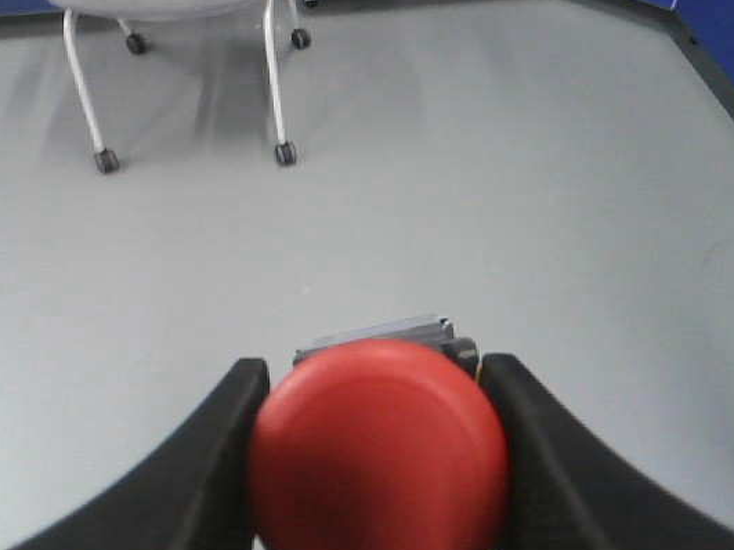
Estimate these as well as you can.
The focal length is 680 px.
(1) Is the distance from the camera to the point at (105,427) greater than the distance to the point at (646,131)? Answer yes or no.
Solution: no
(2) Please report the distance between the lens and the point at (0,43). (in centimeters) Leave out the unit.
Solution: 203
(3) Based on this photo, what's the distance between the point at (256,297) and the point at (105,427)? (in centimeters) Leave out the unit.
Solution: 36
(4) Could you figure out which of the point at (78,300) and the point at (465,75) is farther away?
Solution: point at (465,75)
